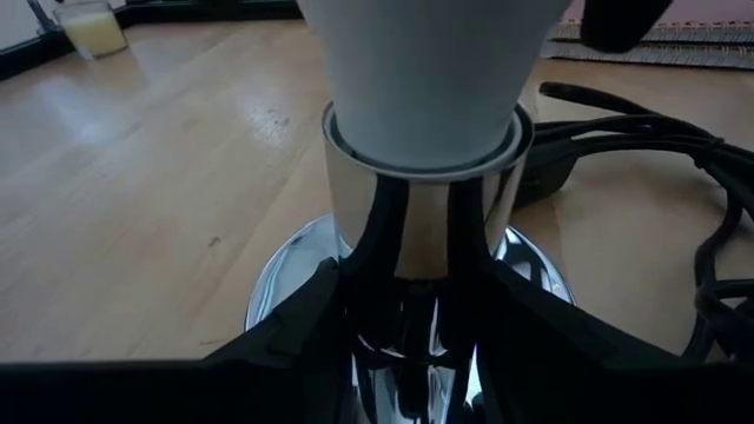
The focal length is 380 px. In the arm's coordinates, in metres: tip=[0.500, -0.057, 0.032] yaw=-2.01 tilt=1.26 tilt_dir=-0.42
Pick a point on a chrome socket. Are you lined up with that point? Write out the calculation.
Chrome socket: pixel (407, 272)
Going straight down, the gripper lands at: (413, 341)
Gap right in the picture ≈ -0.003 m
Gap up in the picture ≈ -0.018 m (as if seen from straight overhead; perspective puts the point's pixel above the landing spot)
Picture right, in the arm's axes = (cos(yaw), sin(yaw)) = (cos(-2.01), sin(-2.01)) = (-0.425, -0.905)
Picture up, in the arm's axes = (-sin(yaw), cos(yaw)) = (0.905, -0.425)
Move = gap right × picture right + gap up × picture up = -0.003 × (-0.425, -0.905) + (-0.018) × (0.905, -0.425) = (-0.015, 0.010) m
Target = tip + move = (0.500, -0.057) + (-0.015, 0.010) = (0.485, -0.047) m
Length of the move = √((-0.015)² + 0.010²) = 0.018 m
Lined up (within 0.02 m)? 0.018 < 0.02, so yes
